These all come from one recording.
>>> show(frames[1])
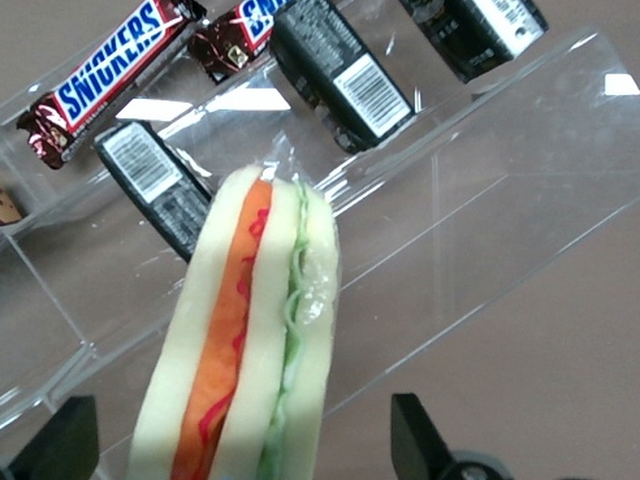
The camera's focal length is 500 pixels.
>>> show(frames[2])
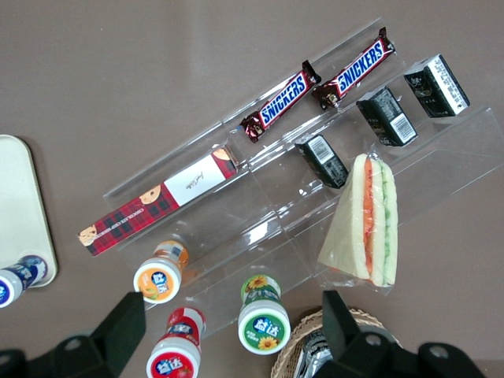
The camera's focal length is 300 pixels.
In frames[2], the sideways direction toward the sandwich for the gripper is right.
